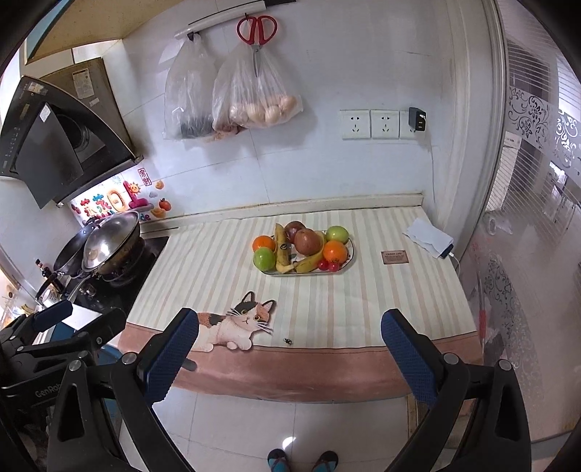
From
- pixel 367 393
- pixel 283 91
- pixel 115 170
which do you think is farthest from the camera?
pixel 115 170

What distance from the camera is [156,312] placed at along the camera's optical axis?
22.37 inches

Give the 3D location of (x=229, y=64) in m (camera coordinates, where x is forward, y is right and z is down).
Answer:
(0.397, -0.144, -0.441)

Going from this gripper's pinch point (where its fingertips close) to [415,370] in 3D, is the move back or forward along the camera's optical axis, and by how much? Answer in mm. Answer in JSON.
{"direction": "back", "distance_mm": 57}

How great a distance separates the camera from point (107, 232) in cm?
61.1

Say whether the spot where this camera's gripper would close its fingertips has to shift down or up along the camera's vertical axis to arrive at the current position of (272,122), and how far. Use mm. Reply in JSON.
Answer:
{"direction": "up", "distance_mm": 345}

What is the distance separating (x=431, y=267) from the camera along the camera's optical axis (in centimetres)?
51.6

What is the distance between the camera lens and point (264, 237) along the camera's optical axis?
616 millimetres

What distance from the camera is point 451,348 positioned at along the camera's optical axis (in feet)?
1.159

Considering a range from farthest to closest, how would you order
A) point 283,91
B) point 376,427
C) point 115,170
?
point 376,427, point 115,170, point 283,91

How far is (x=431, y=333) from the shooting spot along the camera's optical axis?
0.394 m

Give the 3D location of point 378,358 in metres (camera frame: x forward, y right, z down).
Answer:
(0.389, 0.182, 0.227)

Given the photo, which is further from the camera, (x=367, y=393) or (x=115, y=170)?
(x=115, y=170)

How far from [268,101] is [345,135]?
0.800ft

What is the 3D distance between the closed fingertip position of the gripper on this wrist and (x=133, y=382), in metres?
0.094

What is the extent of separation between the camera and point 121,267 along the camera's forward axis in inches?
25.20

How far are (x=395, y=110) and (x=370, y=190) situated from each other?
0.287 metres

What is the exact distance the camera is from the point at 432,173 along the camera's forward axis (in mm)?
615

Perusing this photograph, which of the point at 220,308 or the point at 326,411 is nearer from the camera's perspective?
the point at 220,308

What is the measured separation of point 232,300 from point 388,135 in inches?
25.10

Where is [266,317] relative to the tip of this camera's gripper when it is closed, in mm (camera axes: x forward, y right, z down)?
(383, -54, 131)

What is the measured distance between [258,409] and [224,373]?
0.780 metres

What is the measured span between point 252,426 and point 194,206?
110.4 cm

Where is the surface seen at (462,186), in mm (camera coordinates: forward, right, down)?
(482, 497, -173)

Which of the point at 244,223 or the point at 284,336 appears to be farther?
the point at 244,223

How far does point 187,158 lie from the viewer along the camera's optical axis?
2.179 ft

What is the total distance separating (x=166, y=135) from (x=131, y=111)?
0.933 ft
